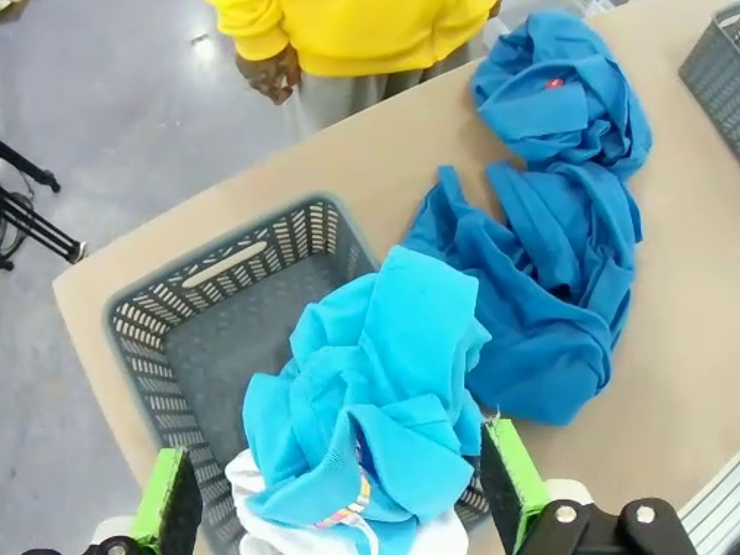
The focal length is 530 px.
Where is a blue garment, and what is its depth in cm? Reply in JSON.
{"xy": [383, 349], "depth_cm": 37.5}
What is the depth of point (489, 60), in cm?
59.8
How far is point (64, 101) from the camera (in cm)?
160.1
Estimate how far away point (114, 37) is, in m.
1.669
